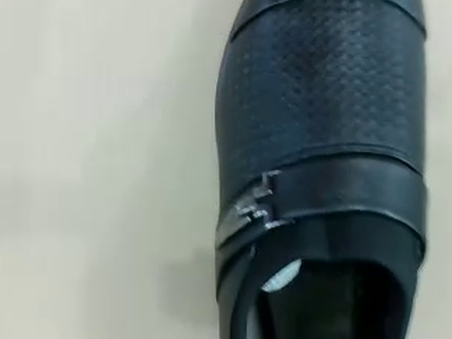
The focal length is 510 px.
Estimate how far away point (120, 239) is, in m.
0.256
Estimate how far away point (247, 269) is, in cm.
17.9
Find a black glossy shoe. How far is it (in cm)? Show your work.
Pixel: (322, 77)
Endpoints: (221, 190), (424, 190)
Span in the image = 424 - 221 = 203 px
Real span: about 7.8 cm
Depth = focal length * real span / span in the image = 510 * 7.8 / 203 = 19.6 cm
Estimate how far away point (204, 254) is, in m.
0.259
